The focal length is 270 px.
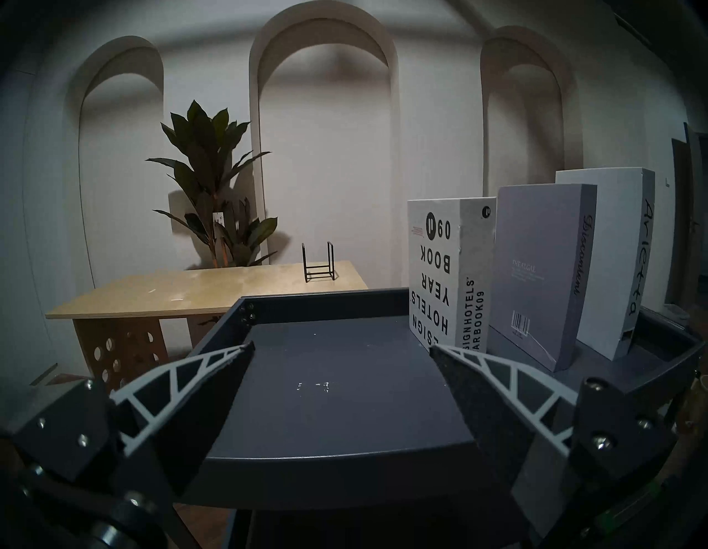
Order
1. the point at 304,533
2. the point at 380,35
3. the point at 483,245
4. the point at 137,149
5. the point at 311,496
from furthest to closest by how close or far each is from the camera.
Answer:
the point at 137,149, the point at 380,35, the point at 304,533, the point at 483,245, the point at 311,496

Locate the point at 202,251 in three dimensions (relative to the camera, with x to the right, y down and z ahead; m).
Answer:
(-0.816, -0.123, 1.458)

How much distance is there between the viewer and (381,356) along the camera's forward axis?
0.39 metres

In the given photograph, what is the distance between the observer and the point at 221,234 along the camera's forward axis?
129.7 centimetres

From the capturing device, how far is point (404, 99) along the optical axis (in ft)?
4.49

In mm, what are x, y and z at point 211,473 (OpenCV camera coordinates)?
(-94, 139, 162)

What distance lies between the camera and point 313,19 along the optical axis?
1.38 metres

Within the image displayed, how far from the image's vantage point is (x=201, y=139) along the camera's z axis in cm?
109.8

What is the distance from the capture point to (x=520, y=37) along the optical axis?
4.592ft

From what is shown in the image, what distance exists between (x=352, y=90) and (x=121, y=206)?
1.61 metres

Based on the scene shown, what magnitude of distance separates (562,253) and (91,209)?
92.22 inches

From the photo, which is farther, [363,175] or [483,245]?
[363,175]

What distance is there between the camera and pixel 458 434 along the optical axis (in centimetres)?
24.4

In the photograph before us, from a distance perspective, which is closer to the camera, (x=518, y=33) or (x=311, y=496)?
(x=311, y=496)

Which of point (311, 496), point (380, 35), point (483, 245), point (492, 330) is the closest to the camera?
point (311, 496)

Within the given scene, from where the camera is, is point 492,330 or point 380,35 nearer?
point 492,330

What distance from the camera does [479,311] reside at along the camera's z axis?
0.31 m

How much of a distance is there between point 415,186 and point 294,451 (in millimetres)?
1467

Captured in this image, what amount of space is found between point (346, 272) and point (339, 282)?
0.509 ft

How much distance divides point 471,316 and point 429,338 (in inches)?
3.76

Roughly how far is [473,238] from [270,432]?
0.29 metres

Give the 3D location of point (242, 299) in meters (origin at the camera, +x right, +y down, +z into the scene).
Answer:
(-0.192, 0.048, 0.480)

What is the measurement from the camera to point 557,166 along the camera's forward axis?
5.571 feet
